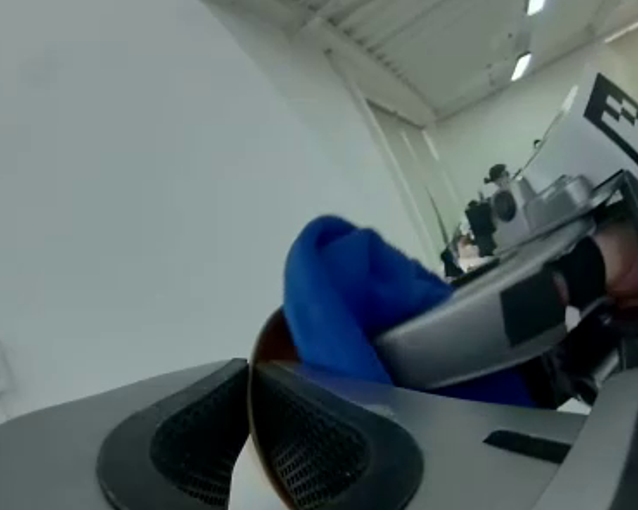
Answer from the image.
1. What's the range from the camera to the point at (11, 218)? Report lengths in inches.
Roughly 9.1 in.
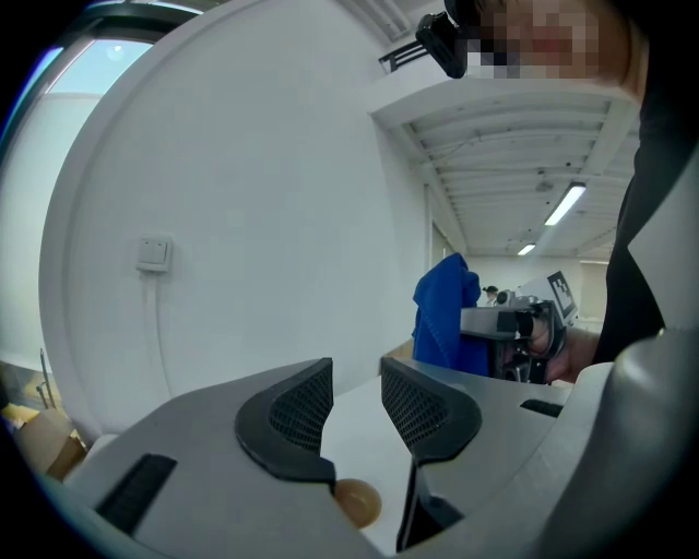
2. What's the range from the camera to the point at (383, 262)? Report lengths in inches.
Roughly 40.3 in.
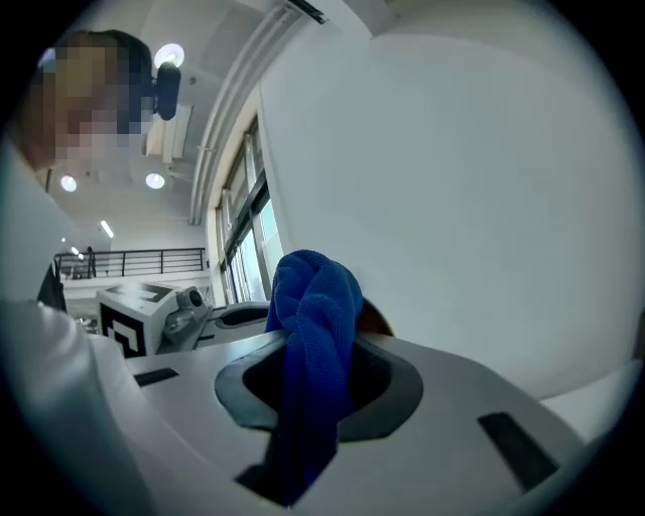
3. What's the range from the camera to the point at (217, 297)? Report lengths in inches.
Roughly 124.8 in.
